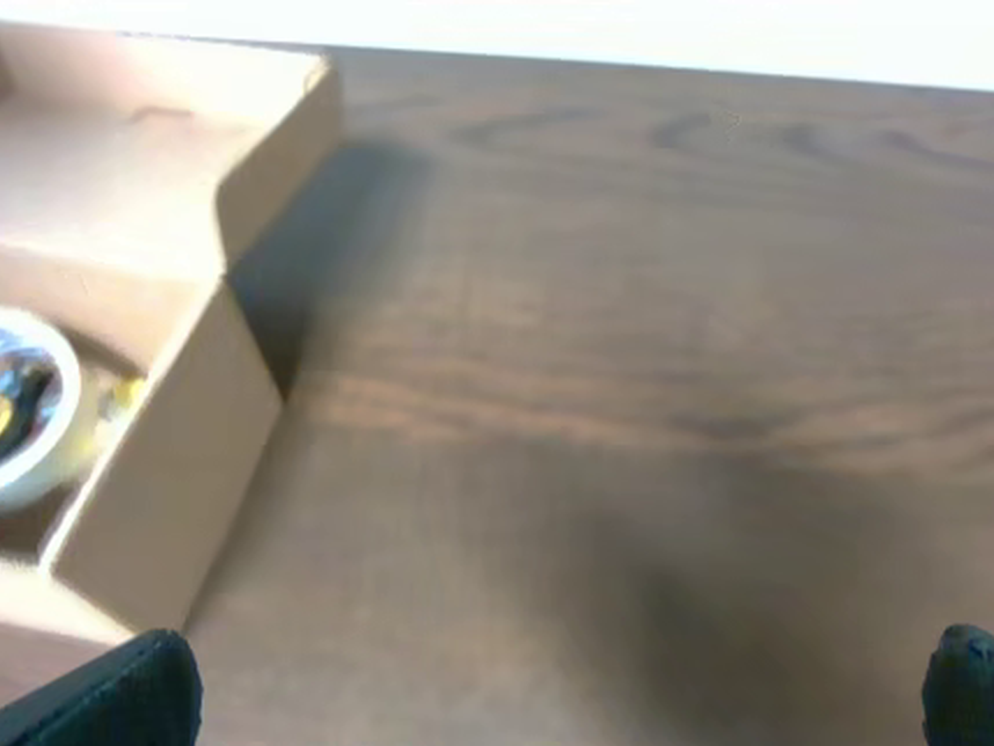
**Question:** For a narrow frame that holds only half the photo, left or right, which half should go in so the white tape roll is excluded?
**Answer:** Right.

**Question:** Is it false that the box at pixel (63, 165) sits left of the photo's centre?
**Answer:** No.

